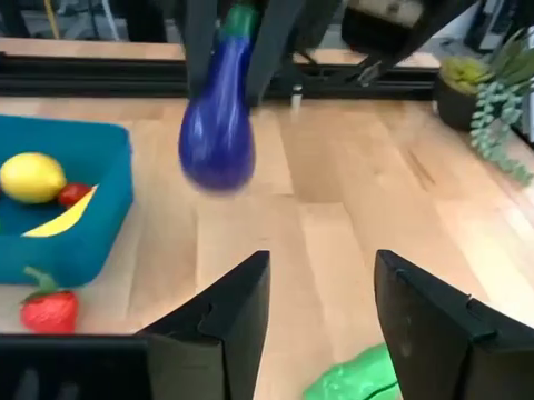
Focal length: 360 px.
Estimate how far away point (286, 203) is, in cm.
34.6
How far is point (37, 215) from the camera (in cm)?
30.6
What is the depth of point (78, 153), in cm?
30.9
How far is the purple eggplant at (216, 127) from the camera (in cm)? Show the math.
Real size ≈ 5.3 cm
Endpoints: (216, 190), (218, 40)
Size in the image = √((218 - 216)² + (190 - 40)²) = 150 px
Distance from the camera = focal length × real size / size in the image = 360 × 5.3 / 150 = 12.7 cm
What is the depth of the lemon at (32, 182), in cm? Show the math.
Real size ≈ 4.1 cm
Endpoints: (23, 154), (39, 202)
Size in the image = √((39 - 23)² + (202 - 154)²) = 51 px
Distance from the camera = focal length × real size / size in the image = 360 × 4.1 / 51 = 28.9 cm
